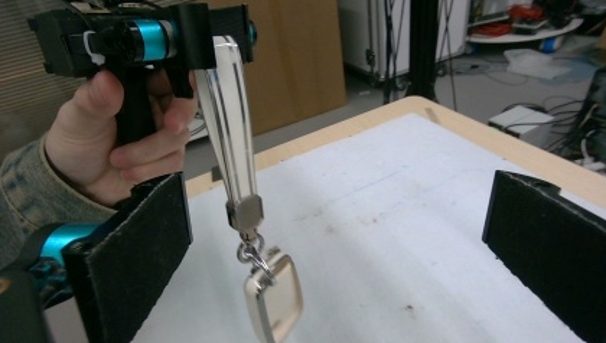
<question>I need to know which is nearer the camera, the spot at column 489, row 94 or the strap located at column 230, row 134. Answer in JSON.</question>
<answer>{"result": "strap located at column 230, row 134"}</answer>
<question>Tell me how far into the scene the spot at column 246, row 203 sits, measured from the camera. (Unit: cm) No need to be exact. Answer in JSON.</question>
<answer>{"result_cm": 15}</answer>
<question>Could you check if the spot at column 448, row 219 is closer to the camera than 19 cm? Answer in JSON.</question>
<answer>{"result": false}</answer>
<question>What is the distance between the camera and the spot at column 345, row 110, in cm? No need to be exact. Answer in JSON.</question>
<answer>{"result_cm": 202}</answer>
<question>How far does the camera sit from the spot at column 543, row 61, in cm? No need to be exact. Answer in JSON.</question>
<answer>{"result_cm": 210}</answer>
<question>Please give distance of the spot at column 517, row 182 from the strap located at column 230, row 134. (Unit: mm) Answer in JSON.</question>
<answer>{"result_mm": 112}</answer>
